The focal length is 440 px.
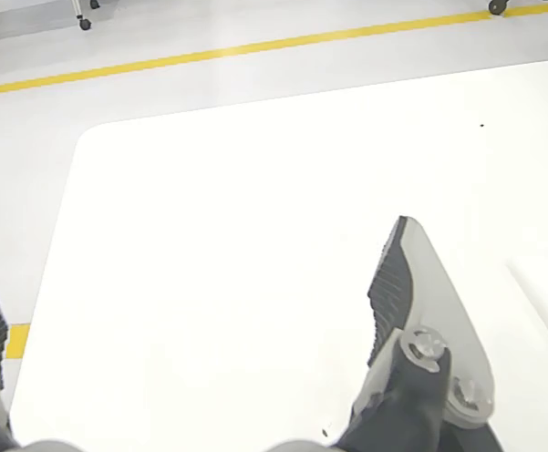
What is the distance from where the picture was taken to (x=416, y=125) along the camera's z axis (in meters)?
0.46

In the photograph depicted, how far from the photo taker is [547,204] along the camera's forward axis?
0.39m

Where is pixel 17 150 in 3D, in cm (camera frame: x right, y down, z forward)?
(-106.2, -31.1, 164.7)

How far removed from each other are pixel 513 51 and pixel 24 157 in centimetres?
203.7

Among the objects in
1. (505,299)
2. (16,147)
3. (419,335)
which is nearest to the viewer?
(419,335)

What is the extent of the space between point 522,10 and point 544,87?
198.1 centimetres

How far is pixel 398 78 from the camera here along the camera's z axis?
1.84 metres

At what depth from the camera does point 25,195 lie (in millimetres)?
1474

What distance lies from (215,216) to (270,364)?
0.14m

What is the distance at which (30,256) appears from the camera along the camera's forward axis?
1292mm

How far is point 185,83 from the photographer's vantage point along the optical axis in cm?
191.8

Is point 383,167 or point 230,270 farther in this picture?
point 383,167

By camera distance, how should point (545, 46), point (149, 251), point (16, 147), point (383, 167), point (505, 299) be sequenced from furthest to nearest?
1. point (545, 46)
2. point (16, 147)
3. point (383, 167)
4. point (149, 251)
5. point (505, 299)

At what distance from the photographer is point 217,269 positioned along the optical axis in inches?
13.85

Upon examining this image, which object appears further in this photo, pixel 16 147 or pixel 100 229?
pixel 16 147

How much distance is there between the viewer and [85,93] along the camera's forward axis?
75.03 inches

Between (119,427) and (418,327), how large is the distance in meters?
0.24

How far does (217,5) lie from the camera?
98.69 inches

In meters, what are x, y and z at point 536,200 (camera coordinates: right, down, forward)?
(0.209, -0.021, 0.390)

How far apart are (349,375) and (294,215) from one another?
0.460ft

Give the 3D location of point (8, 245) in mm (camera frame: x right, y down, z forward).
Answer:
(-878, 72, 1324)

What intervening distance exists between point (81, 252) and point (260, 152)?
0.20 m

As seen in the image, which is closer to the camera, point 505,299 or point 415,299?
point 415,299
